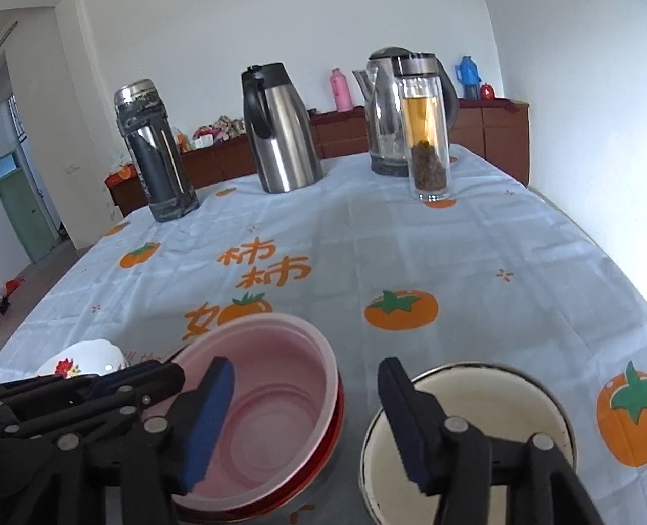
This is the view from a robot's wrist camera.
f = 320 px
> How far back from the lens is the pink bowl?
~0.182 m
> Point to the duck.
I can't find the duck in this picture.
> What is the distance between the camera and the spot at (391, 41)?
~2.020 m
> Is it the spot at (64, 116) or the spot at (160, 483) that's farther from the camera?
the spot at (64, 116)
